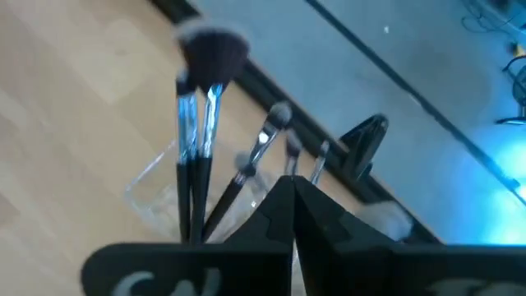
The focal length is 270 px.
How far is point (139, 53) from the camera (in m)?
0.24
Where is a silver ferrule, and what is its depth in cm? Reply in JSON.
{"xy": [212, 104], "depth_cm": 13.7}
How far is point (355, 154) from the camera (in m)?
0.25
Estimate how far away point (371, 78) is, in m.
1.60
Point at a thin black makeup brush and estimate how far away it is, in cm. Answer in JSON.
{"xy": [214, 48], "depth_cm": 12.1}
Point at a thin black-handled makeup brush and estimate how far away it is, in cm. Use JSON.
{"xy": [324, 148], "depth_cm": 25.2}
